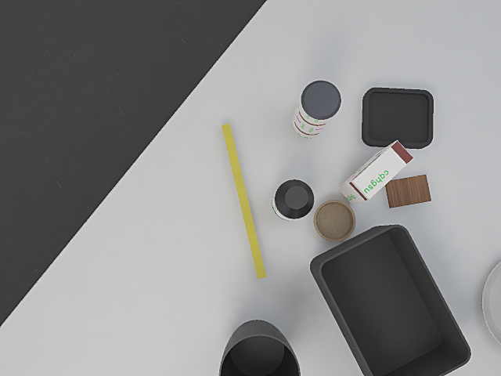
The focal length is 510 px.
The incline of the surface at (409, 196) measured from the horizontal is 0°.
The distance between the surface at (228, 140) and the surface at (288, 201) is 16.4 centimetres.
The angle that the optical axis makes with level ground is 85°.
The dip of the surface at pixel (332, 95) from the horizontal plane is 0°.
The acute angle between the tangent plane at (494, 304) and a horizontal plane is 0°.
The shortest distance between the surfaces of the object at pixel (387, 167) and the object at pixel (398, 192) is 0.8 centimetres.
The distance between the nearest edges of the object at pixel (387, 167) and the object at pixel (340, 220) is 0.8 centimetres.
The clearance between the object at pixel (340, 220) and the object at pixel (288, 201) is 1.3 centimetres.
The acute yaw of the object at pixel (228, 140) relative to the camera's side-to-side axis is 77°.
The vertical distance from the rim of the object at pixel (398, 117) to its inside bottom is 1.0 centimetres.
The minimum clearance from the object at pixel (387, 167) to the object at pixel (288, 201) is 5.0 centimetres.
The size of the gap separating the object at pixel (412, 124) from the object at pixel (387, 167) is 1.0 centimetres.
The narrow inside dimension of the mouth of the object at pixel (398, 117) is 7.8 centimetres.
